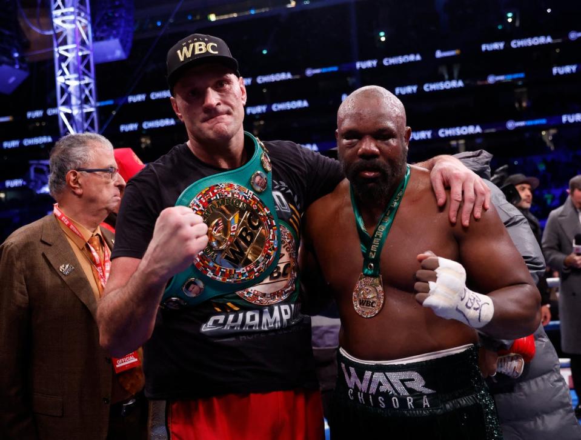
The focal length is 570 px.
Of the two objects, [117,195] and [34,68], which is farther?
[34,68]

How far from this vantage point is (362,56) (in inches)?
439

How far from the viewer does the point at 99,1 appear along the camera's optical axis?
29.1ft

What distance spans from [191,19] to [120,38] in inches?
91.9

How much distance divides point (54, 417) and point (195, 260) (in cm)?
100

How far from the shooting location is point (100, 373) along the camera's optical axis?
205 cm

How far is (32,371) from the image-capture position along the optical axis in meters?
2.03

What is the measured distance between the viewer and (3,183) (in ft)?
40.6

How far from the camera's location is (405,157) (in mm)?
1594

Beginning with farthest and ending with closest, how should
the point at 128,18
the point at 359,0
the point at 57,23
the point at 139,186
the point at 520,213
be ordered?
1. the point at 359,0
2. the point at 128,18
3. the point at 57,23
4. the point at 520,213
5. the point at 139,186

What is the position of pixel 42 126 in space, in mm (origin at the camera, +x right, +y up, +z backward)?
(-5392, 2024, -12445)

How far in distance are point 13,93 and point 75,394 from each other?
39.6ft

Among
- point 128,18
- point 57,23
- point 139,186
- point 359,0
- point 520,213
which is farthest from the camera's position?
point 359,0

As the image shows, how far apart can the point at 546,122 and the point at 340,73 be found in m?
3.93

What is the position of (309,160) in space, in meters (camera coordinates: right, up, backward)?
(0.06, 0.18, -1.71)

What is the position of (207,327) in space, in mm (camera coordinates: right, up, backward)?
(-207, -268, -1428)

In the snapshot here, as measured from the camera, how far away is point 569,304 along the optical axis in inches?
148

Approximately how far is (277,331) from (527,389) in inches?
41.9

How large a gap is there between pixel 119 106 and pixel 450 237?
1142 centimetres

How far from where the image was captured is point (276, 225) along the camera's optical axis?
60.4 inches

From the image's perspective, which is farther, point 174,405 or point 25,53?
point 25,53

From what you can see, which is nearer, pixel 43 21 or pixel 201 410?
pixel 201 410

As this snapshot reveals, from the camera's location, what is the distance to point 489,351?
1.67 metres
